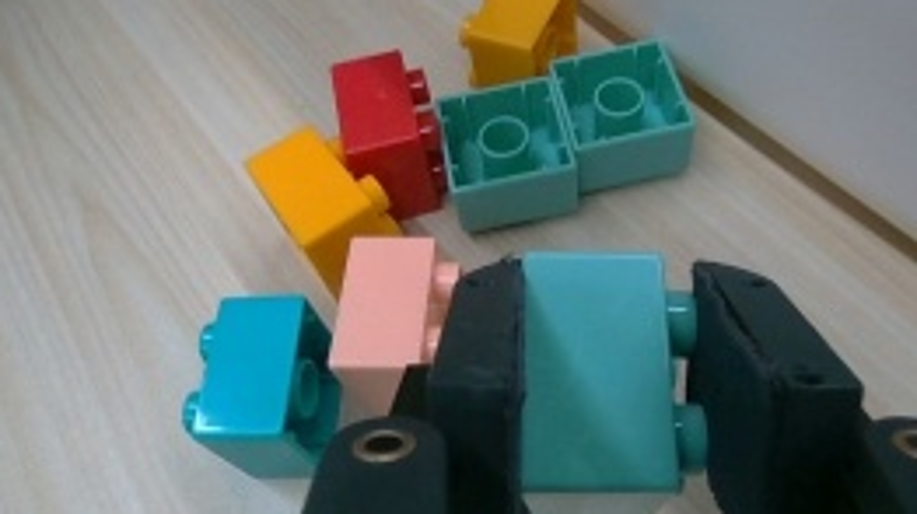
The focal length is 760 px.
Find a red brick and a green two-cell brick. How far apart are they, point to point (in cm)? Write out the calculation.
Red brick: at (386, 127), depth ~ 18.6 cm
Green two-cell brick: at (561, 131), depth ~ 19.2 cm
Gap across the image ~ 4.3 cm
Depth gap = 19.2 - 18.6 = 0.6 cm
Straight-line distance = sqrt(gap across the image**2 + depth gap**2) = sqrt(4.3**2 + 0.6**2) = 4.3 cm
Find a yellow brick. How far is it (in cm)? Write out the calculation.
Position in the image: (313, 204)
Opposite edges: (285, 229), (356, 179)
Size in pixels = sqrt((356 - 285)**2 + (229 - 179)**2) = 87 px
Actual size ~ 2.0 cm
Depth = focal length * actual size / size in pixels = 760 * 2.0 / 87 = 17.5 cm
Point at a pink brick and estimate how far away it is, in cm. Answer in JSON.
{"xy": [390, 302], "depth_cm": 16.0}
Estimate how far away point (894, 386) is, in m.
0.18
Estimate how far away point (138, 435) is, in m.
0.18
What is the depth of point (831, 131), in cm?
18.1
